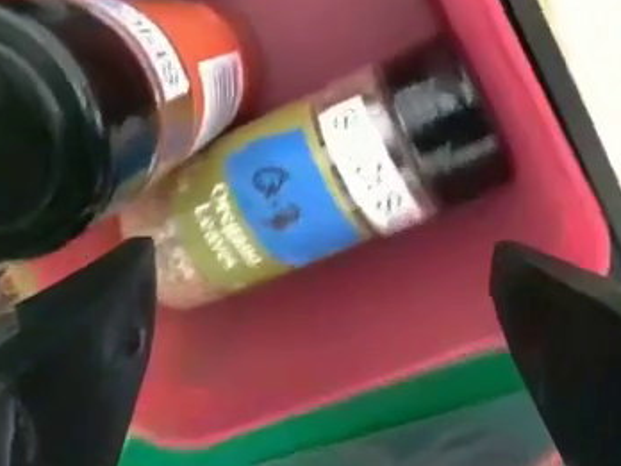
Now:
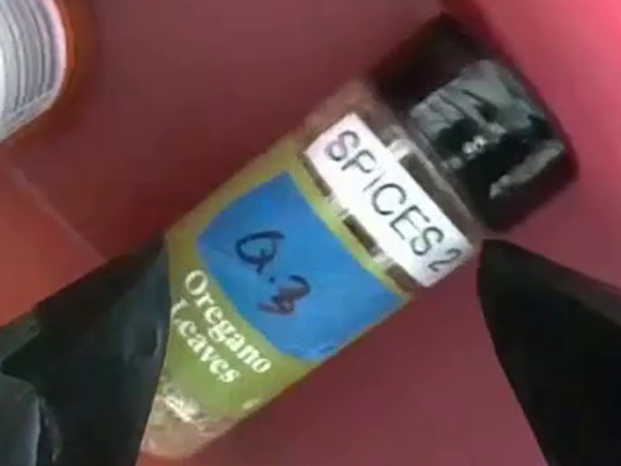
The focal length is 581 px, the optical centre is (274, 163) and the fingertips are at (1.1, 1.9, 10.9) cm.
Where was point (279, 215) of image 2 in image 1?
[289, 159]
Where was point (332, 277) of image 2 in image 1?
[316, 211]
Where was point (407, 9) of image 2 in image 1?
[415, 22]
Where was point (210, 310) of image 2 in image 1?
[226, 215]
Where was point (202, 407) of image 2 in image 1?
[205, 280]
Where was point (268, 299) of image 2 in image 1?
[269, 217]
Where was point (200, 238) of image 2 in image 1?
[228, 161]
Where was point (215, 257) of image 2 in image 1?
[236, 178]
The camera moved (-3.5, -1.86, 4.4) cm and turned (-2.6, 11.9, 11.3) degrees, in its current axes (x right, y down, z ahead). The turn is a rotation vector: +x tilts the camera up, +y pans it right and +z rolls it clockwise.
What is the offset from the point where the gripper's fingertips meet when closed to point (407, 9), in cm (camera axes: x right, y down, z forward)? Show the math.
In image 1: (415, 22)
Lens distortion: small
Without the rotation = (415, 22) rotated by (2.6, -11.9, -11.3) degrees = (261, -16)
Shift in x = 261 − 407 = -146 px
Pixels from centre = 261 − 274 = -13 px
Depth = (focal length × move right − pixels from centre × move ahead) / shift = (581 × (-3.5) − (-13) × 4.4) / (-146) = (-2033.5 − (-57.2)) / (-146) = -1976.3 / (-146) = 13.5 cm
Right of the camera = (x − centre x) × depth / focal length = (407 − 274) × 13.5 / 581 = 3.1 cm
Down from the camera = (y − centre y) × depth / focal length = (9 − 163) × 13.5 / 581 = -3.6 cm
From the fingertips = (right, down, depth) − fingertips = (3.1, -3.6, 13.5) − (1.1, 1.9, 10.9) = (2.0, -5.5, 2.6) cm
Between the fingers? no
